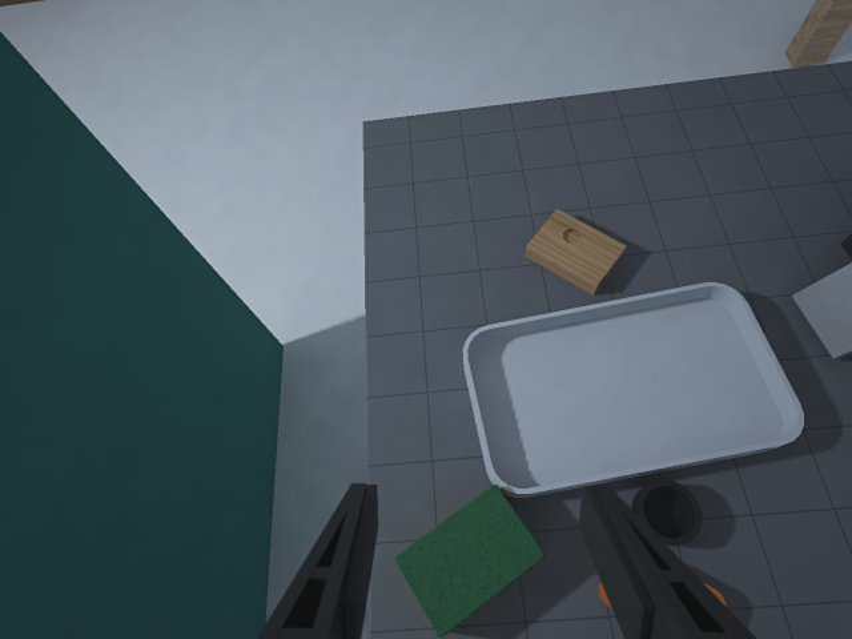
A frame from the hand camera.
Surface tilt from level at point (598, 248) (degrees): 0
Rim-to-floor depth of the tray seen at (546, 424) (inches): 0.8
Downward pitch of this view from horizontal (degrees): 64
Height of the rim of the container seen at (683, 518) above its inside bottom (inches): 0.6
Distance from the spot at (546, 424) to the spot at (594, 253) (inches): 6.3
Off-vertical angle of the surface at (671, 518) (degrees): 90
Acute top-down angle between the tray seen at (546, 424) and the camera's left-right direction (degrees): 10
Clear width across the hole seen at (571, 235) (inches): 0.6
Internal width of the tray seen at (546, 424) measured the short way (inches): 5.1
